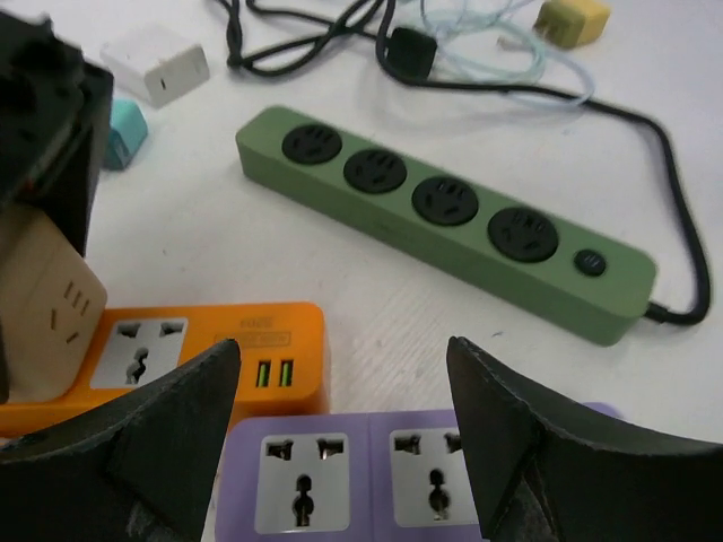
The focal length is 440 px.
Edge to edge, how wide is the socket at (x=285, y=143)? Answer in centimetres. Somewhere near 4.9 cm.
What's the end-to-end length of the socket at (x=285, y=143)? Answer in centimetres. I make the socket at (x=285, y=143) about 24.3 cm.
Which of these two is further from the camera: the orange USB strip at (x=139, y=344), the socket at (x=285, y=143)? The socket, I'd say.
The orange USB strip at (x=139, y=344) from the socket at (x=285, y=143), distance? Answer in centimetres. I get 14.1 cm.
